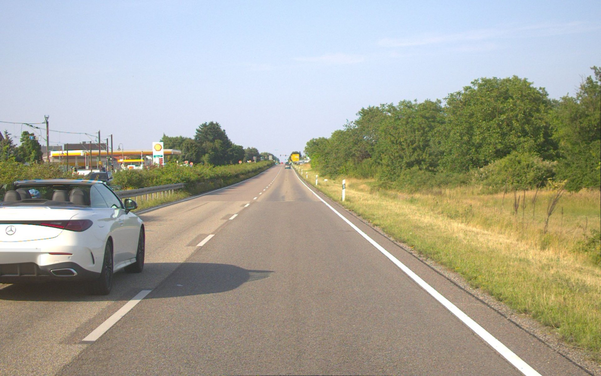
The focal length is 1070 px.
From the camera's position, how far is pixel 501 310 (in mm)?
11811

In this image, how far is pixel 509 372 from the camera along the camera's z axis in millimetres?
8258

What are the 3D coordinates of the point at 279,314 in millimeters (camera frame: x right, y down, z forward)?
(-202, 1355, 11236)

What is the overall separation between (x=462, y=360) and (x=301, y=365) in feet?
4.35

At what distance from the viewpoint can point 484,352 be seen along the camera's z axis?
9003 millimetres

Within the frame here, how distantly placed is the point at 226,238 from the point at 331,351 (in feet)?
47.2

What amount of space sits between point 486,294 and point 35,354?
21.9 feet

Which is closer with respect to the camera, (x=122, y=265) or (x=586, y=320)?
(x=586, y=320)

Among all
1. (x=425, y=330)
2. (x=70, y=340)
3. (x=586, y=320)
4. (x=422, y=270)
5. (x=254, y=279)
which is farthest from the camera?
(x=422, y=270)

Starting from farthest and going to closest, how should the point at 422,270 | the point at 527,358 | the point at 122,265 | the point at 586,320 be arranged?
the point at 422,270 > the point at 122,265 > the point at 586,320 > the point at 527,358

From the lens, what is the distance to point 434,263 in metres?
17.5

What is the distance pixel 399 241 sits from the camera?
22.5m

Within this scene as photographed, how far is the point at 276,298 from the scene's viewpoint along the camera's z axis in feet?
41.1

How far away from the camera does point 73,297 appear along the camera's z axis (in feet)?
37.7

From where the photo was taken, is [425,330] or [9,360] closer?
[9,360]

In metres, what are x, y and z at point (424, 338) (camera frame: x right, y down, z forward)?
(1.15, 1.39, 9.73)

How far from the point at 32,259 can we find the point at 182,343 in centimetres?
248

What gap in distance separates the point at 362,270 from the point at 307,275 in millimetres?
1232

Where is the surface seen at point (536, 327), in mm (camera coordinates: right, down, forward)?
(2432, 1447, 10932)

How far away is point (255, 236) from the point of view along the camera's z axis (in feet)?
79.4

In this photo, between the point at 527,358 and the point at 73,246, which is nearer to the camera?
the point at 527,358

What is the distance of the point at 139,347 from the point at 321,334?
174cm

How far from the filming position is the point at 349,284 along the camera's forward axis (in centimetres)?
1421
